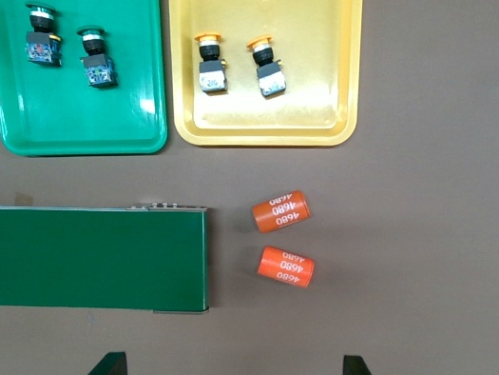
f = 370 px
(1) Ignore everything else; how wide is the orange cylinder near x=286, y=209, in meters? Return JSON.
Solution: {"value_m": 0.044}
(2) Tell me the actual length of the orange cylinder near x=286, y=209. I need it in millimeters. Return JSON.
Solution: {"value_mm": 79}
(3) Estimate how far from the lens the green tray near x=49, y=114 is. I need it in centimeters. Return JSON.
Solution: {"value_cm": 56.3}
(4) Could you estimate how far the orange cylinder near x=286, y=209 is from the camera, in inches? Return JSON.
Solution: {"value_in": 21.7}
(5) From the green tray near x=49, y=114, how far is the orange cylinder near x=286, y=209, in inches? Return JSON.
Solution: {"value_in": 15.5}
